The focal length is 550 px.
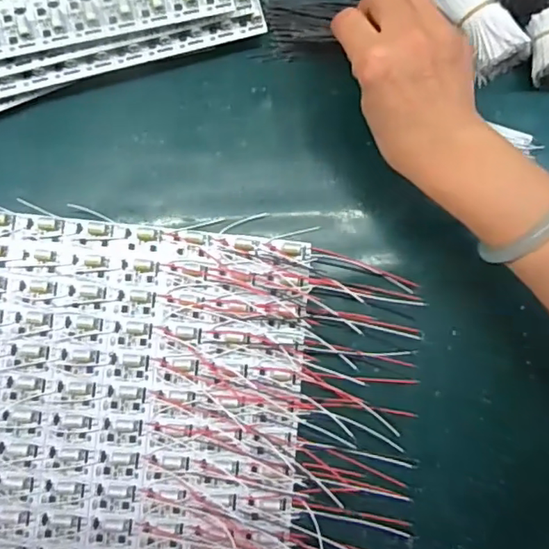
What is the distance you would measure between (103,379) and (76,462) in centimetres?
6.0

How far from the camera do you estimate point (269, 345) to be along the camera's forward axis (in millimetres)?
399

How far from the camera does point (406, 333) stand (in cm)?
41.0

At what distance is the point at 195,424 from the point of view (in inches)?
15.16

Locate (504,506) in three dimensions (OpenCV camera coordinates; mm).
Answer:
(163, 166, 407)

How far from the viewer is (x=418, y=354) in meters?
0.412

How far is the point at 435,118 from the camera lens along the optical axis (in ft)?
1.134

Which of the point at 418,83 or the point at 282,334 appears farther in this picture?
the point at 282,334

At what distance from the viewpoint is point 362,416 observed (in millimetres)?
399

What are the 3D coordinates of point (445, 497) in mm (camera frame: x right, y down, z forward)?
(121, 160, 404)

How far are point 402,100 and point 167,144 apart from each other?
16.8cm

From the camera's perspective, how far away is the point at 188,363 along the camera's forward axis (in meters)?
0.386

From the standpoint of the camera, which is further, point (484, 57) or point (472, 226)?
point (484, 57)

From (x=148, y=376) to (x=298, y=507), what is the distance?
0.459 ft

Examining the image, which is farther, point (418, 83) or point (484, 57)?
point (484, 57)

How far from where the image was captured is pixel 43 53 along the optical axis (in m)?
0.369

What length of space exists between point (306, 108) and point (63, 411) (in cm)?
28.1

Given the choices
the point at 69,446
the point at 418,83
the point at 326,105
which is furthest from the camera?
the point at 326,105

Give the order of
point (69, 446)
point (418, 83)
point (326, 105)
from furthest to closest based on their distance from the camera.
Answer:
point (326, 105) > point (69, 446) > point (418, 83)

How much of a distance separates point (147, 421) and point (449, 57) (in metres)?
0.303

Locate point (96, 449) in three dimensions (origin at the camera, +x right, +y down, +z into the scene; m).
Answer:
(-0.124, 0.123, 0.376)

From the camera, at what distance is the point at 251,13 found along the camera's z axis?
0.399 metres

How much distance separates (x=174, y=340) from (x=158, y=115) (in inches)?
6.56
